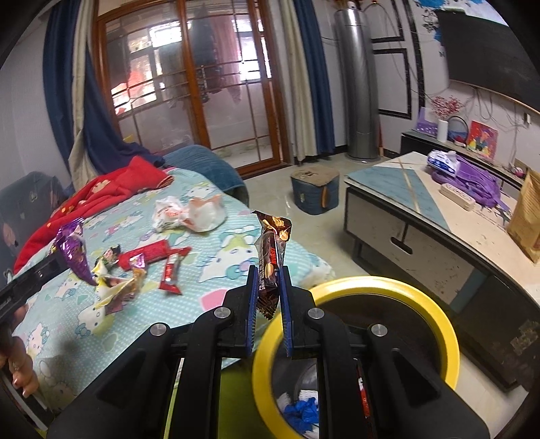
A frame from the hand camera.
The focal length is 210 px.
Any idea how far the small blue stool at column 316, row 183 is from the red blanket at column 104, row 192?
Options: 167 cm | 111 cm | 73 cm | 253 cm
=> 111 cm
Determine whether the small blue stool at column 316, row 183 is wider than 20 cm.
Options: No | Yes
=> Yes
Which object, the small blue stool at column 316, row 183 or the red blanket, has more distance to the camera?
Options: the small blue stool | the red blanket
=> the small blue stool
